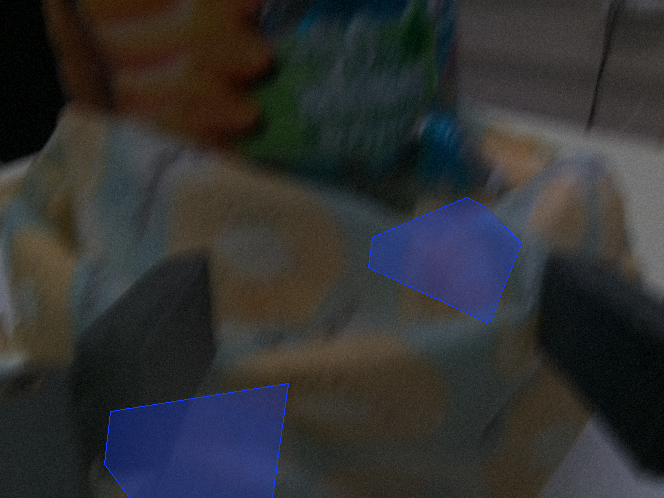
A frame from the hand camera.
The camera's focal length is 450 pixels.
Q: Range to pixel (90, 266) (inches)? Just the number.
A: 4.4
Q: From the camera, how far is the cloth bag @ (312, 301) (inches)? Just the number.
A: 4.9
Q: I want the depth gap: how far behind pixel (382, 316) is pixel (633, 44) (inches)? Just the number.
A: 44.1
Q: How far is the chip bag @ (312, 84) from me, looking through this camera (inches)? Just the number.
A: 4.9
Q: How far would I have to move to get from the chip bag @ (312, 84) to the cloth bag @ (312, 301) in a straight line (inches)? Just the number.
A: 2.4
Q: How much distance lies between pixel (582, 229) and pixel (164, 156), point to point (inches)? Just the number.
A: 4.6
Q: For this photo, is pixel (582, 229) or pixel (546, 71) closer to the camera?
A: pixel (582, 229)
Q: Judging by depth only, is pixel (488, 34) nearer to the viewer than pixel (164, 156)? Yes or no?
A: no
